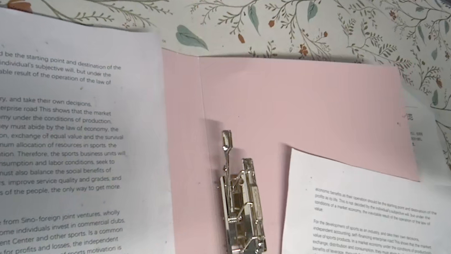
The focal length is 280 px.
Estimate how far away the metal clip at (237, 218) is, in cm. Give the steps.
Real size ≈ 3.0 cm
Edge pixels: (224, 220), (262, 216)
Apparent size = √((262 − 224)² + (220 − 216)²) = 38 px
Distance from the camera = focal length × real size ÷ apparent size = 280 × 3.0 ÷ 38 = 22.1 cm
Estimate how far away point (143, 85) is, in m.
0.218
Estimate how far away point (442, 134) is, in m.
0.418
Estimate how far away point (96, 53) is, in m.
0.207
